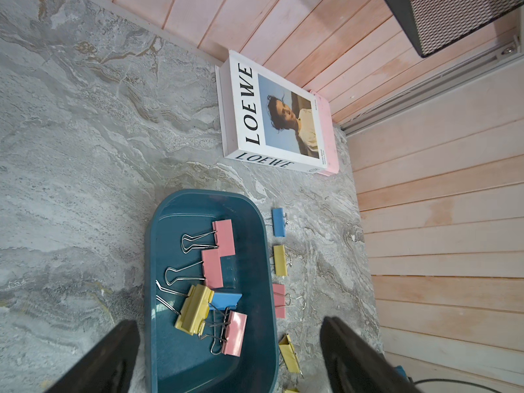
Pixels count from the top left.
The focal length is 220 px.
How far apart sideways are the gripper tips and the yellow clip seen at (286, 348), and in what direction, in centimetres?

9.4 centimetres right

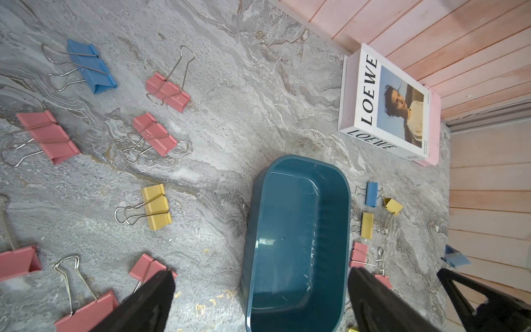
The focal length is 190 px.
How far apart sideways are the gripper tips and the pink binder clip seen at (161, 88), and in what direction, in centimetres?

12.8 centimetres left

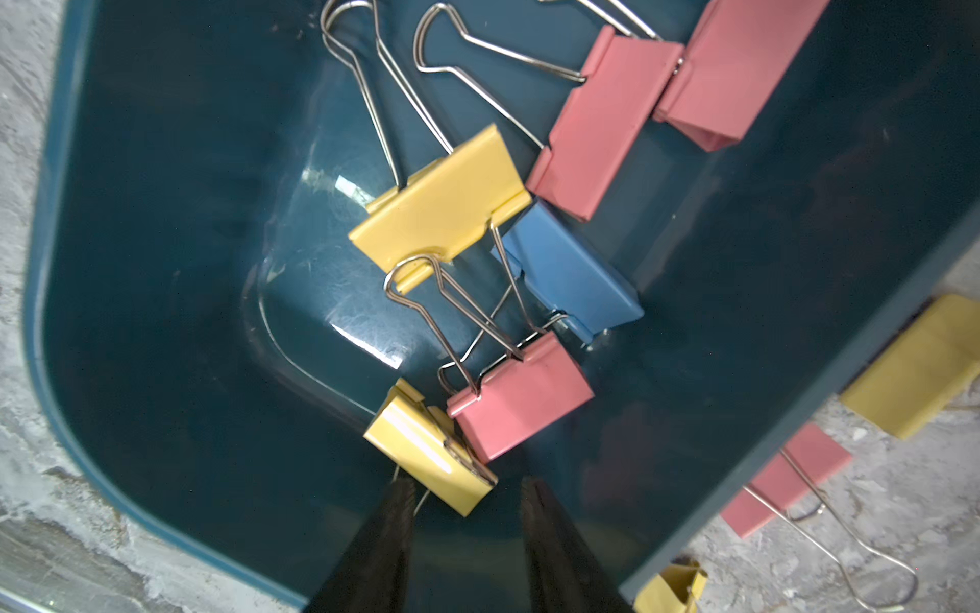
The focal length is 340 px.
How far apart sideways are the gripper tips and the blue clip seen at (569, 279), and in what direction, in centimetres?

3.3 centimetres right

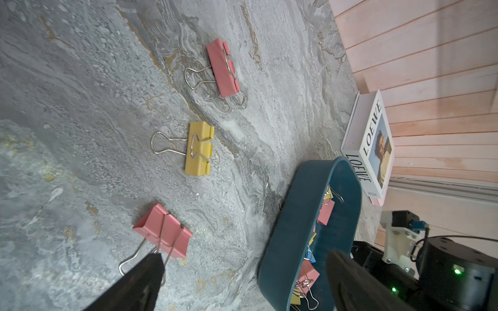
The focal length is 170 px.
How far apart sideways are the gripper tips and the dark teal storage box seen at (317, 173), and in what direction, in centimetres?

10.7 centimetres right

